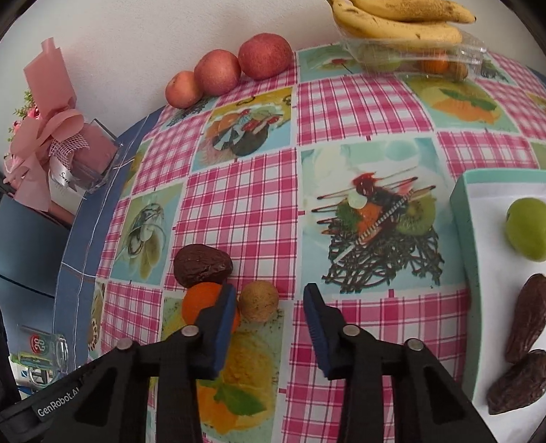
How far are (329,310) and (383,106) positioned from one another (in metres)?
0.184

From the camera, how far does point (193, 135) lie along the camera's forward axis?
10.33 inches

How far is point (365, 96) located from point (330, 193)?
0.394 feet

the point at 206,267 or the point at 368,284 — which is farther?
the point at 206,267

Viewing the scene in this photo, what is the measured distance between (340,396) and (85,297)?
1.200ft

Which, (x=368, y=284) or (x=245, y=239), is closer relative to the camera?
(x=368, y=284)

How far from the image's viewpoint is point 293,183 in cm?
17.3

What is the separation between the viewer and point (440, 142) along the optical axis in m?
0.133

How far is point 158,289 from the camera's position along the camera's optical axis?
181 mm

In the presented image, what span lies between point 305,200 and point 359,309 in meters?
0.086

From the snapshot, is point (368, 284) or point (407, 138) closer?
point (368, 284)

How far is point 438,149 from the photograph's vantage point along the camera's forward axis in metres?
0.133

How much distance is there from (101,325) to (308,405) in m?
0.266

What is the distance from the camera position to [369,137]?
0.160m

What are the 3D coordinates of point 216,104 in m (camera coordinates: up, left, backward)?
(0.178, 0.084, -0.292)

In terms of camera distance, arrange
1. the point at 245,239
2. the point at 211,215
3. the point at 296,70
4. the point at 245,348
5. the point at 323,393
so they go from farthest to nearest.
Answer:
the point at 296,70 > the point at 211,215 > the point at 245,239 > the point at 245,348 > the point at 323,393

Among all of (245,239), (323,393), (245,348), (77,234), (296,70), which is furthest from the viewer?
(77,234)

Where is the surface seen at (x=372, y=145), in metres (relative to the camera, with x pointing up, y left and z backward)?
(0.062, -0.079, -0.157)

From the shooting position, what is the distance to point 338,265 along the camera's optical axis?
13.4 cm

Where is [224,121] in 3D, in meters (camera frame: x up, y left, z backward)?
(0.124, 0.059, -0.248)

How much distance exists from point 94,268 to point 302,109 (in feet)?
1.186

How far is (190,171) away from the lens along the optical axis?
0.233m

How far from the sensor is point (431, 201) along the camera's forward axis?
0.125m
